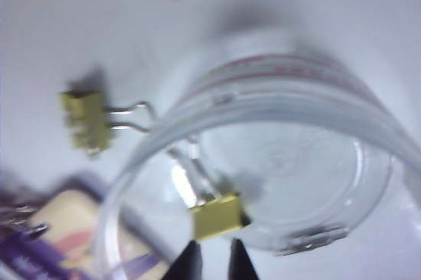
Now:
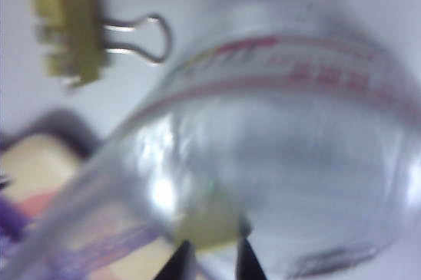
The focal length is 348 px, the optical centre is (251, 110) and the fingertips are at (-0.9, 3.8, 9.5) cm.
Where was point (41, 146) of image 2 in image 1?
[69, 199]
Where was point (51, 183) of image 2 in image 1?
[77, 225]
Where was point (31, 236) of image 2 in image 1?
[64, 270]
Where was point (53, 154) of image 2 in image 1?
[78, 204]
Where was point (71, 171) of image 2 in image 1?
[92, 215]
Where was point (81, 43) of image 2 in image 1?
[95, 125]
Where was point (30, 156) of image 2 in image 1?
[61, 208]
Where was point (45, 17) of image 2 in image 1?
[70, 110]
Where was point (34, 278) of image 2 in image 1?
out of view
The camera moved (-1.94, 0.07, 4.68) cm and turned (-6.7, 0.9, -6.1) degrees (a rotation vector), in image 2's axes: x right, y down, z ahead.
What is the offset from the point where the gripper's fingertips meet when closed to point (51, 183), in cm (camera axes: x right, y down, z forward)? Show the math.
Same point in image 1: (77, 225)
Lens distortion: small
Without the rotation = (77, 225) rotated by (6.7, -0.9, 6.1) degrees = (66, 163)
Shift in y = 163 - 183 = -20 px
Pixels from centre = 163 - 110 = 53 px
Depth = (focal length * move down - pixels from centre * move ahead) / shift = (348 * 0.07 - 53 * 4.68) / (-20) = (24.36 - 248.04) / (-20) = -223.68 / (-20) = 11.2 cm
Right of the camera = (x - centre x) * depth / focal length = (51 - 251) * 11.2 / 348 = -6.4 cm
Down from the camera = (y - centre y) * depth / focal length = (183 - 110) * 11.2 / 348 = 2.3 cm
Offset = (right, down, depth) - fingertips = (-6.4, 2.3, 11.2) - (-0.9, 3.8, 9.5) = (-5.5, -1.5, 1.7) cm
Between the fingers? no
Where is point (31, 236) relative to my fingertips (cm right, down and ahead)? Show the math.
Same point in image 1: (64, 270)
Lens distortion: small
Without the rotation = (64, 270) rotated by (6.7, -0.9, 6.1) degrees = (52, 204)
Shift in y = 204 - 236 = -32 px
Pixels from centre = 204 - 110 = 94 px
Depth = (focal length * move down - pixels from centre * move ahead) / shift = (348 * 0.07 - 94 * 4.68) / (-32) = (24.36 - 439.92) / (-32) = -415.56 / (-32) = 13.0 cm
Right of the camera = (x - centre x) * depth / focal length = (31 - 251) * 13.0 / 348 = -8.2 cm
Down from the camera = (y - centre y) * depth / focal length = (236 - 110) * 13.0 / 348 = 4.7 cm
Offset = (right, down, depth) - fingertips = (-8.2, 4.7, 13.0) - (-0.9, 3.8, 9.5) = (-7.3, 0.9, 3.5) cm
Between the fingers? no
